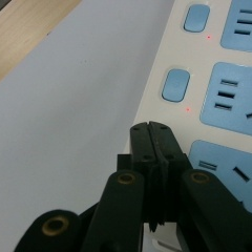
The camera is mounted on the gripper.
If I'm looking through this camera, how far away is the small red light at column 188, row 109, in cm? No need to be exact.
About 11 cm from the camera.
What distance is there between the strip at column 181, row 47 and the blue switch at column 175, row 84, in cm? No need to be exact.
Around 2 cm.
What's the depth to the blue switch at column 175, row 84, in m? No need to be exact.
Somewhere near 0.12 m.
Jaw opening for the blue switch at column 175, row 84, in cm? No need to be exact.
1 cm
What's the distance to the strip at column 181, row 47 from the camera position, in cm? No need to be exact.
Looks like 12 cm.
